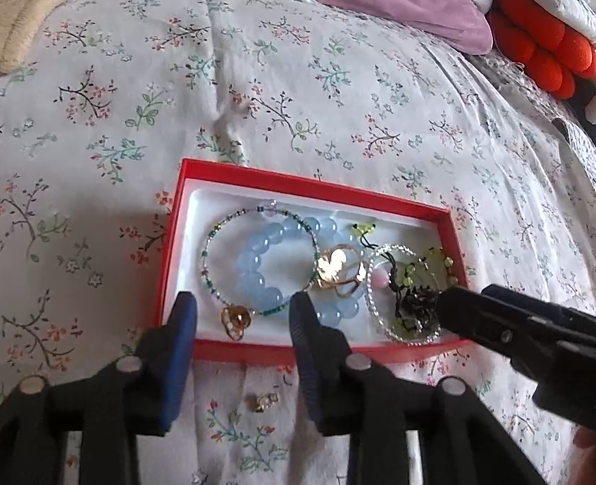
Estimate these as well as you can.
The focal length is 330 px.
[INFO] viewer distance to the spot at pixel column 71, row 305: 6 inches
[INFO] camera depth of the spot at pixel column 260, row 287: 6 inches
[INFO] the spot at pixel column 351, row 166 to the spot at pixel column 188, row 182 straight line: 6 inches
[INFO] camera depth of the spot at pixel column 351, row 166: 11 inches
